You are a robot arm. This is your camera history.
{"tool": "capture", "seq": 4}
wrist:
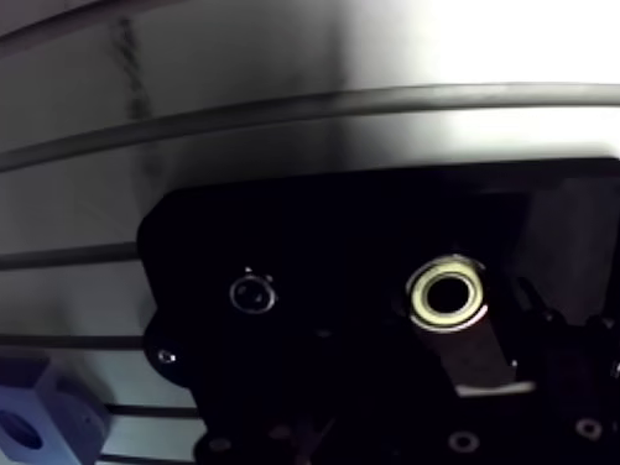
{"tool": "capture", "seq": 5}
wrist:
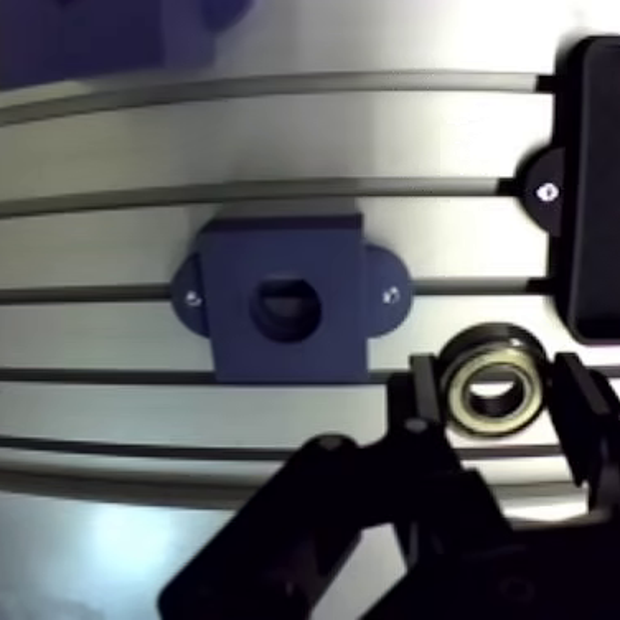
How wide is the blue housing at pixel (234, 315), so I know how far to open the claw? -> 0.083m
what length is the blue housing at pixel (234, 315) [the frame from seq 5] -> 0.118m
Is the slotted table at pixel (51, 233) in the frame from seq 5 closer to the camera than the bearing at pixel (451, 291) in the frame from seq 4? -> No
